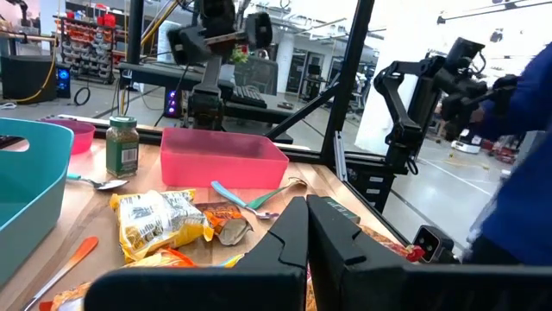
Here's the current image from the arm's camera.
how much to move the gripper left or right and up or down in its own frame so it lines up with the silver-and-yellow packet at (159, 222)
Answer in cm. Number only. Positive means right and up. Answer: -15.1, -12.9
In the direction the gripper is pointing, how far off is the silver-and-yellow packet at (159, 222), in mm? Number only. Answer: 187
